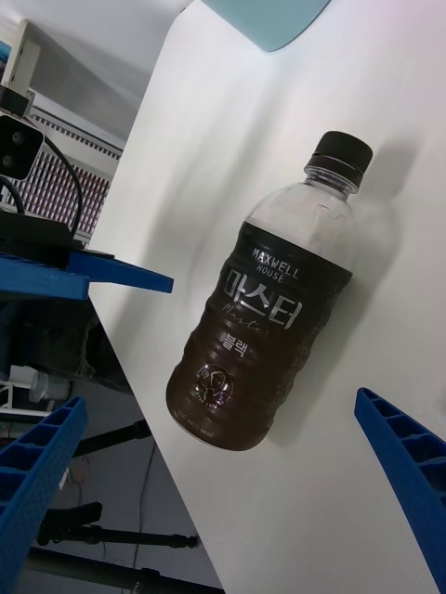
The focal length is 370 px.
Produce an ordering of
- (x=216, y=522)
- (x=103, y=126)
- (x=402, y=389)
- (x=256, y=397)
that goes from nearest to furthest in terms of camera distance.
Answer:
(x=402, y=389)
(x=256, y=397)
(x=216, y=522)
(x=103, y=126)

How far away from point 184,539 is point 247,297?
1.663 metres

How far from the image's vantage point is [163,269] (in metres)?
0.457

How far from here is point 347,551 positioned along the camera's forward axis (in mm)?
177

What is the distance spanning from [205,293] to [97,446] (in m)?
0.867

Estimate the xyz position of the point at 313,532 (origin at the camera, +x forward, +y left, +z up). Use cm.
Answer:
(19.5, -5.1, -12.6)

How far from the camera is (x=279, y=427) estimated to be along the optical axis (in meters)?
0.235

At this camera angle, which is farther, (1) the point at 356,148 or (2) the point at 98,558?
(2) the point at 98,558

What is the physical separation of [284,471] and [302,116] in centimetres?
27.4

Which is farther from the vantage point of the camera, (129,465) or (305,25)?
(129,465)

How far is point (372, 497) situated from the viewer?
17.5 centimetres

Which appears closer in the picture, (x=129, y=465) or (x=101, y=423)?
(x=129, y=465)

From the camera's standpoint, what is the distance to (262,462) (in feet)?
0.782

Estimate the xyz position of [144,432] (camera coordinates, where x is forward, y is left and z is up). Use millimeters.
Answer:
(1092, 223, -399)

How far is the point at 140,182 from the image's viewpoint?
2.137 feet

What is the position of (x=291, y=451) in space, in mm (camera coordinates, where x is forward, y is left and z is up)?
(222, -44, -93)

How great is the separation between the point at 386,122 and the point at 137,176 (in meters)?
0.525

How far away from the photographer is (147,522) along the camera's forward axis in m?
1.858

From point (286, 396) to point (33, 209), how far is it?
3.262 metres

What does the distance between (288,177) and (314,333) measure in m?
0.152

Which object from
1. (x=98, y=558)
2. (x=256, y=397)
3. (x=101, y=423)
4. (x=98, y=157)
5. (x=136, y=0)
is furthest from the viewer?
(x=101, y=423)

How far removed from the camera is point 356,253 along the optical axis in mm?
222

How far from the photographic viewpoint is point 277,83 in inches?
13.88
